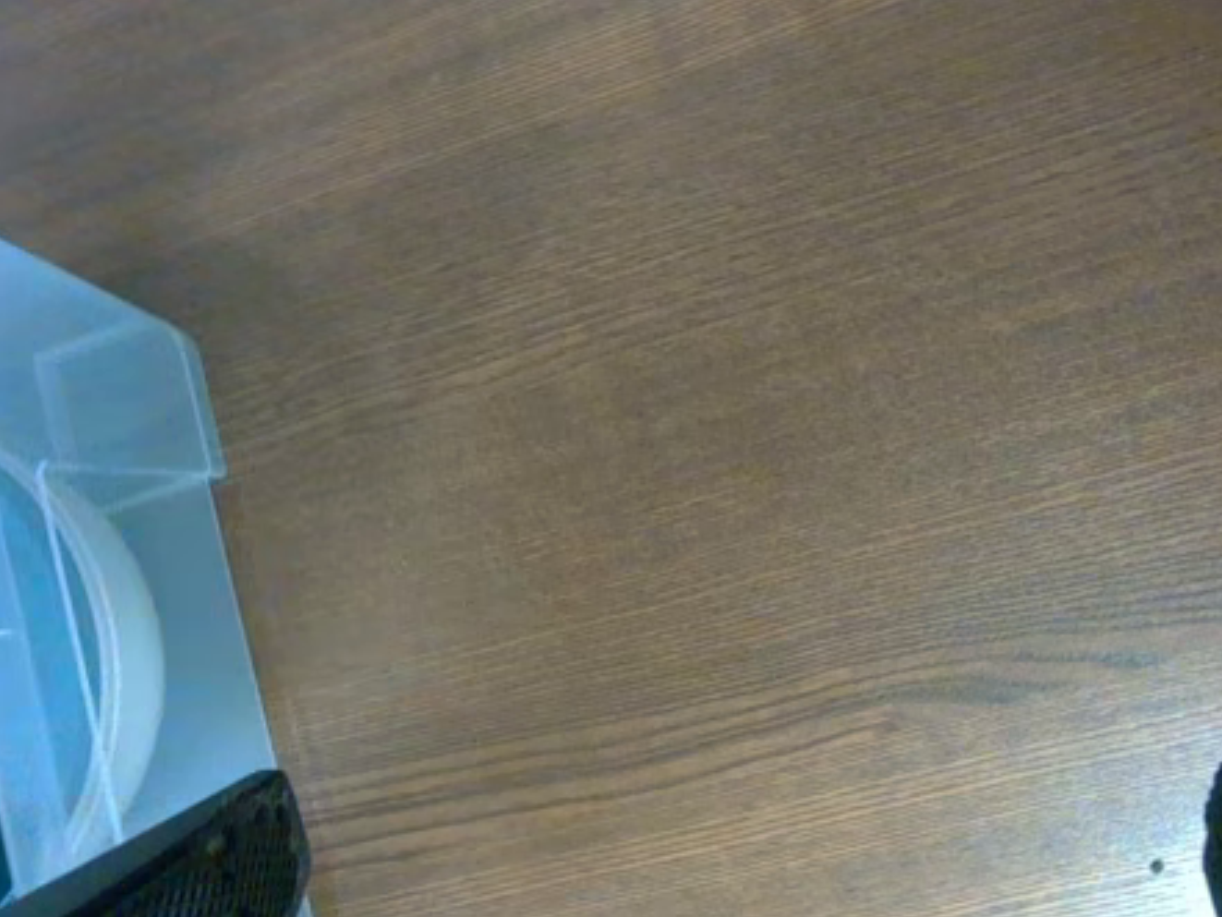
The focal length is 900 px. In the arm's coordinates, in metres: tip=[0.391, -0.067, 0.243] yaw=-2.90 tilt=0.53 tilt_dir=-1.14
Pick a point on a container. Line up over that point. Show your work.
Container: pixel (37, 383)
Going straight down, the gripper lands at: (813, 646)
Offset right in the picture ≈ -0.257 m
Offset up in the picture ≈ 0.090 m
Picture right, in the arm's axes = (cos(yaw), sin(yaw)) = (cos(-2.90), sin(-2.90)) = (-0.971, -0.239)
Picture up, in the arm's axes = (-sin(yaw), cos(yaw)) = (0.239, -0.971)
Move = offset right * picture right + offset up * picture up = -0.257 * (-0.971, -0.239) + 0.090 * (0.239, -0.971) = (0.271, -0.026) m
Target = tip + move = (0.391, -0.067) + (0.271, -0.026) = (0.662, -0.093) m
Distance to move = sqrt(0.271^2 + (-0.026)^2) = 0.272 m
Lined up to begin with (within 0.02 m)? 0.272 >= 0.02, so no
